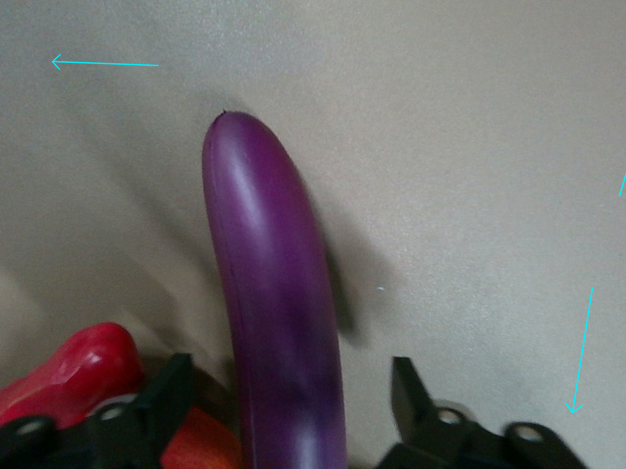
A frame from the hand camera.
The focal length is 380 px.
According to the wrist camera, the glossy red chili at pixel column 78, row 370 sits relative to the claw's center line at 1.0 inches up.
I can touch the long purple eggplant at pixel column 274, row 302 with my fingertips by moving 0.1 inches left, 1.8 inches up and 1.7 inches back.
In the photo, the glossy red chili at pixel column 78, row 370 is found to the left of the gripper.
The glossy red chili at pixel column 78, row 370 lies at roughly 4.7 inches from the camera.
